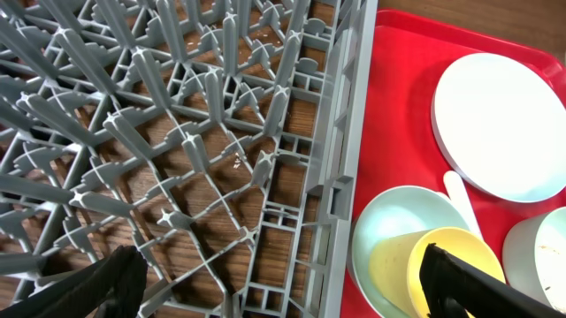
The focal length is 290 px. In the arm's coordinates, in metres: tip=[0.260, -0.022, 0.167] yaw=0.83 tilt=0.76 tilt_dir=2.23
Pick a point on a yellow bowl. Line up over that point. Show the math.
Yellow bowl: pixel (399, 256)
Where the gripper would land: (251, 251)
Error right in the picture ~ 0.107 m
Error up in the picture ~ -0.003 m
Picture right, in the arm's axes = (cos(yaw), sin(yaw)) = (cos(0.83), sin(0.83)) = (0.675, 0.738)
Picture up, in the arm's axes = (-sin(yaw), cos(yaw)) = (-0.738, 0.675)
Move = error right * picture right + error up * picture up = 0.107 * (0.675, 0.738) + (-0.003) * (-0.738, 0.675) = (0.074, 0.077) m
New position = tip + move = (0.260, -0.022) + (0.074, 0.077) = (0.334, 0.055) m
Distance to move = sqrt(0.074**2 + 0.077**2) = 0.107 m
Lined up before moving (within 0.02 m)? 0.107 >= 0.02, so no
